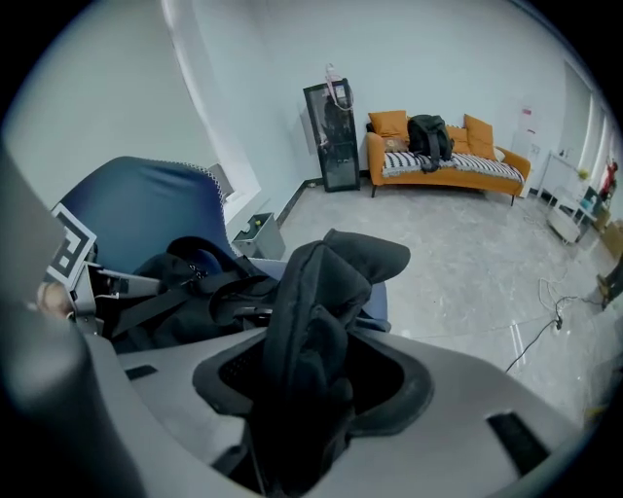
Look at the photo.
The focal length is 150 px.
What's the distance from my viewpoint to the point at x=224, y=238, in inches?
The camera is 13.5in from the point at x=224, y=238.

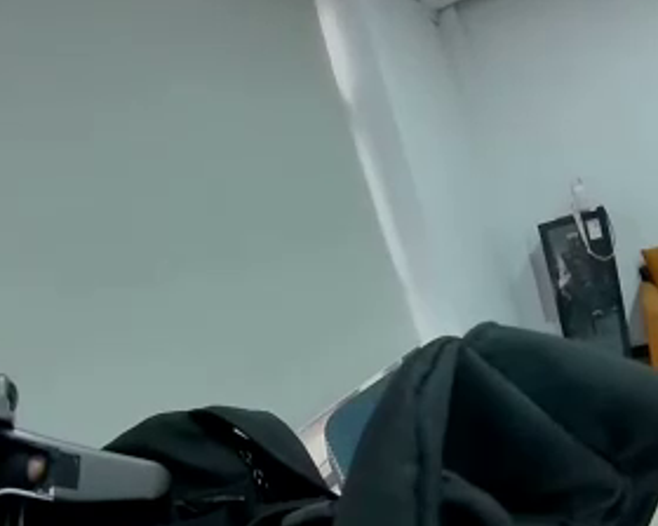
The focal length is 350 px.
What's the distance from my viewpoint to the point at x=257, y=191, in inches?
The camera is 47.4in from the point at x=257, y=191.

